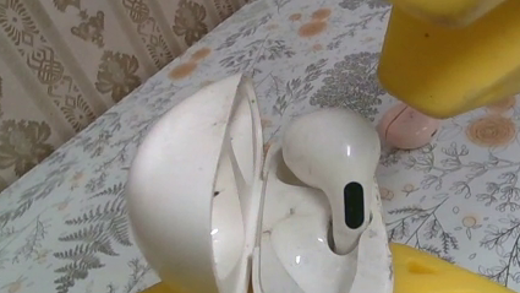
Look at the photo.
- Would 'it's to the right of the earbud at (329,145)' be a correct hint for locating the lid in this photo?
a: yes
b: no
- b
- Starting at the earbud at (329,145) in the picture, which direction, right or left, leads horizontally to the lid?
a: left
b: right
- a
